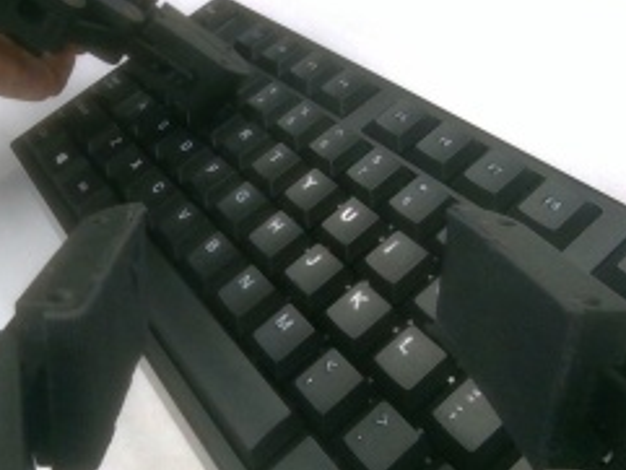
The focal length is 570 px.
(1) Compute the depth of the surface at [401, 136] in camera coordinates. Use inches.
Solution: Around 7.5 in.
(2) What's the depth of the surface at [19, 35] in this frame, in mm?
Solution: Around 166 mm.
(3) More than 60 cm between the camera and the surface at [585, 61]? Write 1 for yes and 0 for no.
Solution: 0
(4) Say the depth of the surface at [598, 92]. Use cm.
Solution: Around 21.7 cm.
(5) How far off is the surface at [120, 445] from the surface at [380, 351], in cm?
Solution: Around 8.5 cm.
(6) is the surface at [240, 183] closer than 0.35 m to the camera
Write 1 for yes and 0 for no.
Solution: 1
